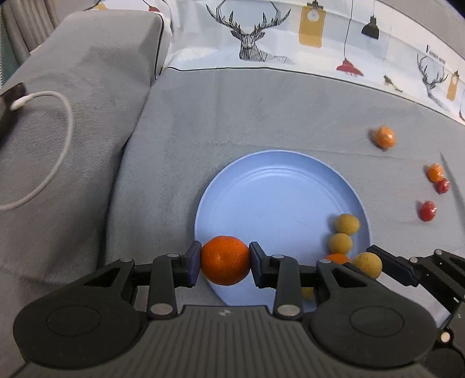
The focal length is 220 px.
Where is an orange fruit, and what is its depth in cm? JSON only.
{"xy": [225, 257], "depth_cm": 12.6}
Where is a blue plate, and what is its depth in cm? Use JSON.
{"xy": [280, 200], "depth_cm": 24.3}
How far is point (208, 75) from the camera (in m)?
0.37
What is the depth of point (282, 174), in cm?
25.6
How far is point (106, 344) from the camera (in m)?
0.04
